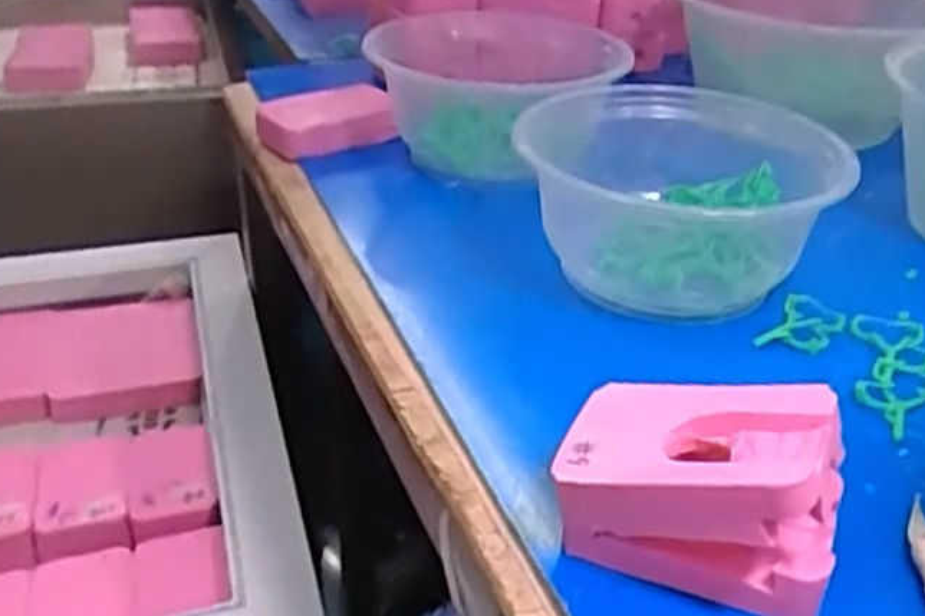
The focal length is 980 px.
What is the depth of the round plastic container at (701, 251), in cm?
41.1
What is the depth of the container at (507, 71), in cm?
51.9
